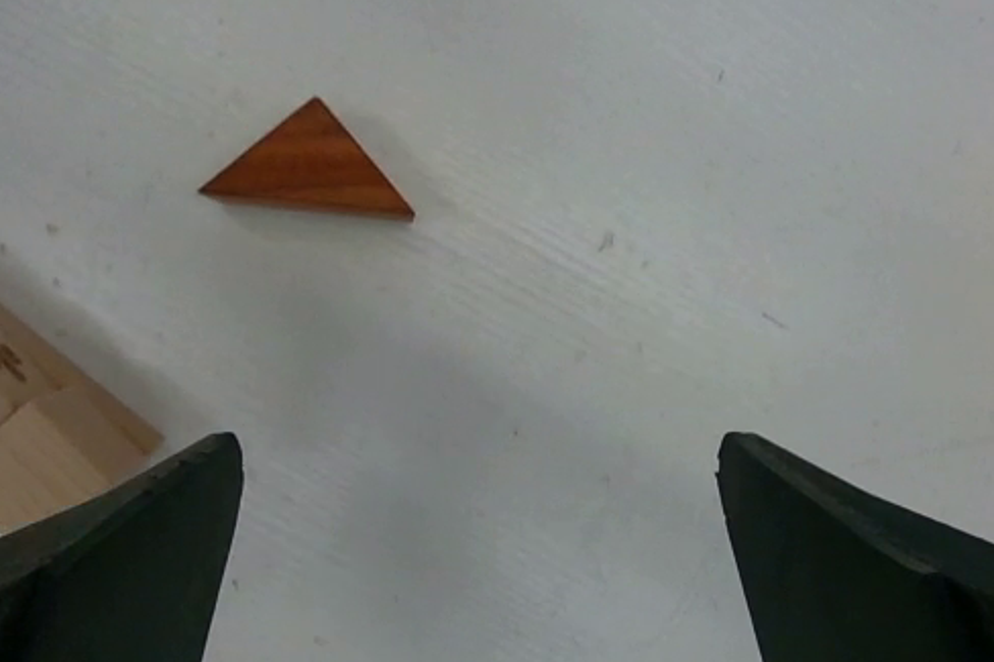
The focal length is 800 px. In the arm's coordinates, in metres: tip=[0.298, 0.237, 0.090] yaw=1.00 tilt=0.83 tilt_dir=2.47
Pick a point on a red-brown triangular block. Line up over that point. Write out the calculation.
Red-brown triangular block: at (306, 168)
Where the gripper would land: (454, 379)
Error right in the picture ≈ -0.042 m
Error up in the picture ≈ 0.061 m
Picture right, in the arm's axes = (cos(yaw), sin(yaw)) = (cos(1.00), sin(1.00)) = (0.540, 0.841)
Picture up, in the arm's axes = (-sin(yaw), cos(yaw)) = (-0.841, 0.540)
Move = error right × picture right + error up × picture up = -0.042 × (0.540, 0.841) + 0.061 × (-0.841, 0.540) = (-0.074, -0.002) m
New position = tip + move = (0.298, 0.237) + (-0.074, -0.002) = (0.224, 0.235) m
Distance to move = √((-0.074)² + (-0.002)²) = 0.074 m
Lined up already (within 0.02 m)? 0.074 ≥ 0.02, so no
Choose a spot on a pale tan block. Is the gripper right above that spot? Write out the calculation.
Pale tan block: at (58, 453)
Where the gripper would land: (454, 379)
Error right in the picture ≈ -0.103 m
Error up in the picture ≈ -0.012 m
Picture right, in the arm's axes = (cos(yaw), sin(yaw)) = (cos(1.00), sin(1.00)) = (0.540, 0.841)
Picture up, in the arm's axes = (-sin(yaw), cos(yaw)) = (-0.841, 0.540)
Move = error right × picture right + error up × picture up = -0.103 × (0.540, 0.841) + (-0.012) × (-0.841, 0.540) = (-0.046, -0.093) m
New position = tip + move = (0.298, 0.237) + (-0.046, -0.093) = (0.252, 0.144) m
Distance to move = √((-0.046)² + (-0.093)²) = 0.104 m
Lined up (within 0.02 m)? 0.104 ≥ 0.02, so no
